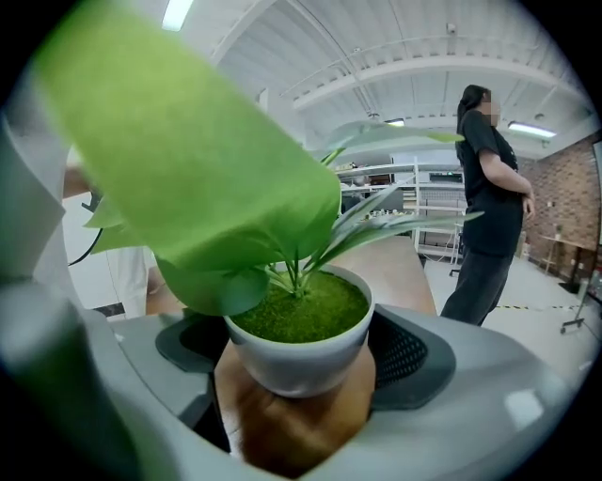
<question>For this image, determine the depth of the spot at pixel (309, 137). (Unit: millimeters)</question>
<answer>Looks like 2699 millimeters.</answer>
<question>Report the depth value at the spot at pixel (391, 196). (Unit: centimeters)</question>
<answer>Maybe 212.5 centimeters.</answer>
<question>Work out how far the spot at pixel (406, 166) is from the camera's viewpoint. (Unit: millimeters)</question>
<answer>The depth is 2179 millimeters.</answer>
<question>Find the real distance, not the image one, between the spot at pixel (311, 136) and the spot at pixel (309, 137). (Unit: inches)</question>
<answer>approx 3.3 inches</answer>
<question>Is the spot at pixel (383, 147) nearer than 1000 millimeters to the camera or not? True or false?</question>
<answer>False.</answer>
